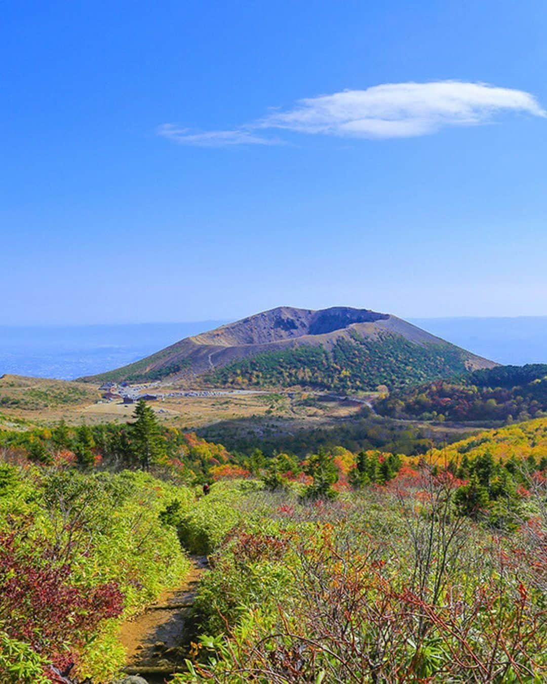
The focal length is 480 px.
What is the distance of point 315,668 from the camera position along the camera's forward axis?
3.34 meters

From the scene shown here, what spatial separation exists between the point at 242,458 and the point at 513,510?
29739mm

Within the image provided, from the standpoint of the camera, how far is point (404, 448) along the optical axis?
186ft

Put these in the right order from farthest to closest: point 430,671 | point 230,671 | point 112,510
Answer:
point 112,510 > point 430,671 > point 230,671

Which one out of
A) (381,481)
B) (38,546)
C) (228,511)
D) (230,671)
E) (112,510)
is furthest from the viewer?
(381,481)

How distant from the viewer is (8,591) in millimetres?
5156

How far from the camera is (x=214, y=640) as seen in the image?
407 cm

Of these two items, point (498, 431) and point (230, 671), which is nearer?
point (230, 671)

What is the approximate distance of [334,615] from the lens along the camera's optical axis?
3.45 metres

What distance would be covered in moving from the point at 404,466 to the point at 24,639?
36873mm

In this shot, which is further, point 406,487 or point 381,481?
point 381,481

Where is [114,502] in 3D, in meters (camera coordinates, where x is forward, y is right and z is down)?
(13.98, -4.64, 4.69)

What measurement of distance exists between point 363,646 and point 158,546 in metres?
9.45

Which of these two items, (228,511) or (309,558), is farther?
(228,511)

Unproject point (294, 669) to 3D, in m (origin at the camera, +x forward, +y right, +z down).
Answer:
(3.00, 0.13, 2.05)

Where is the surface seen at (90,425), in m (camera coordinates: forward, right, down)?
(48.91, -18.72, 8.57)

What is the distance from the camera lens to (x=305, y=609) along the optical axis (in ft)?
13.3

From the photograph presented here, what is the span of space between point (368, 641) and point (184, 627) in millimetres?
6802

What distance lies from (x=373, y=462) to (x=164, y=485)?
52.4 feet

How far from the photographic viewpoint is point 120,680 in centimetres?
614

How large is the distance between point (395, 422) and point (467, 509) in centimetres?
5608

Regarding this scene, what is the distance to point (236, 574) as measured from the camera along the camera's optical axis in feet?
28.0

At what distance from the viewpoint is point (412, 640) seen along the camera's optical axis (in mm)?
3312
